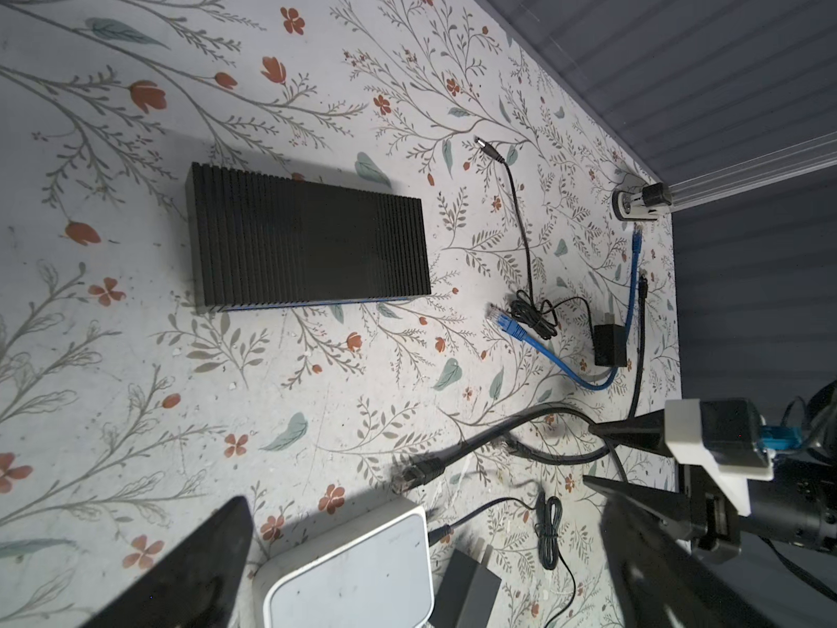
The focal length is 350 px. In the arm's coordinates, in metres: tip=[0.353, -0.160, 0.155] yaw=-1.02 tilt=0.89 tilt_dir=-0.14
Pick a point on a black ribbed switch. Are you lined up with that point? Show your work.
Black ribbed switch: pixel (309, 245)
Where the gripper would land if lowered straight down: (271, 446)
Offset right in the picture ≈ 0.005 m
Offset up in the picture ≈ 0.105 m
Picture right, in the arm's axes = (cos(yaw), sin(yaw)) = (cos(-1.02), sin(-1.02)) = (0.523, -0.852)
Picture up, in the arm's axes = (-sin(yaw), cos(yaw)) = (0.852, 0.523)
Move = offset right · picture right + offset up · picture up = 0.005 · (0.523, -0.852) + 0.105 · (0.852, 0.523) = (0.092, 0.051) m
New position = tip + move = (0.353, -0.160) + (0.092, 0.051) = (0.445, -0.109) m
Distance to move = √(0.092² + 0.051²) = 0.105 m
Lined up (within 0.02 m)? 0.105 ≥ 0.02, so no
